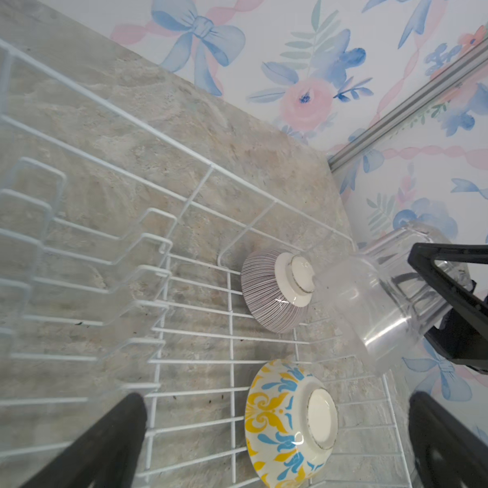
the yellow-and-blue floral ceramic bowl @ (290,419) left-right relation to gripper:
Right
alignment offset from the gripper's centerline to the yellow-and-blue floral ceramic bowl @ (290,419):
1 centimeter to the right, 17 centimeters down
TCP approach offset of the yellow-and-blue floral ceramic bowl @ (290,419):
11 centimeters
